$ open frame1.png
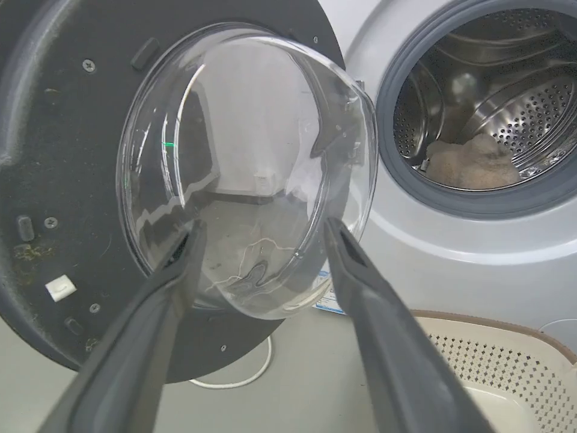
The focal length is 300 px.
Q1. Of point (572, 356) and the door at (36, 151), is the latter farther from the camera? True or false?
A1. false

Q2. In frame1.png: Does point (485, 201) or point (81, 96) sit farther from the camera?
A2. Point (485, 201), it's more distant.

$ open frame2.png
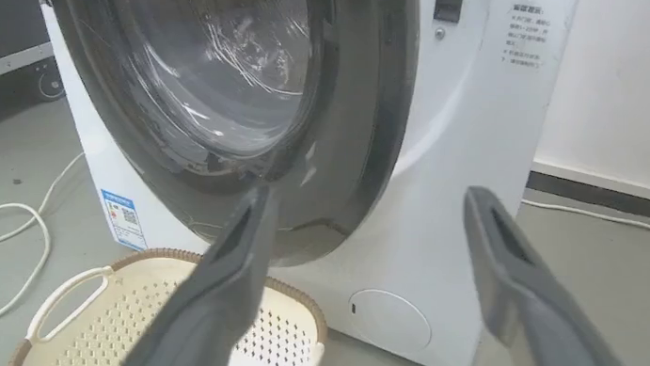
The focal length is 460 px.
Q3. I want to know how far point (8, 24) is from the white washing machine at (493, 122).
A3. Best guess: 125 cm.

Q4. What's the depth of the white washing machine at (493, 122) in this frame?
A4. Around 39 cm.

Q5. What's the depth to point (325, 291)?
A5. 62 cm or so.

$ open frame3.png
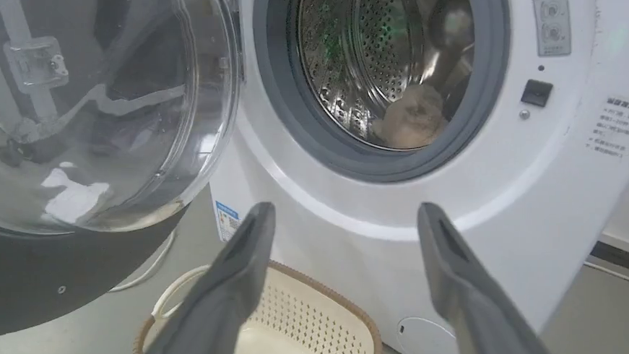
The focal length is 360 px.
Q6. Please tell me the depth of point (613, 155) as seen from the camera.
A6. Estimated at 28 cm.

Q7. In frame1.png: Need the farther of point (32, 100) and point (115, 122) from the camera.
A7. Point (115, 122) is further.

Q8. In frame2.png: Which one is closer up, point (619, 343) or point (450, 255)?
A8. Point (450, 255) sits closer.

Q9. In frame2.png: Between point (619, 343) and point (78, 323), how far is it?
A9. It's about 74 cm.

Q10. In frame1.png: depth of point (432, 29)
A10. Estimated at 42 cm.

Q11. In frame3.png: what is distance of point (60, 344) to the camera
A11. 63 cm.

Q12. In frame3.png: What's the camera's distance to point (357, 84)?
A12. It's 83 cm away.

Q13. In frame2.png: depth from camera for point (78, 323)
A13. I'd estimate 56 cm.

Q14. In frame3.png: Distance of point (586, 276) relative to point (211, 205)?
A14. approx 95 cm

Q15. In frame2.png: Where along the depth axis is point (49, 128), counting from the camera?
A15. It's 124 cm away.

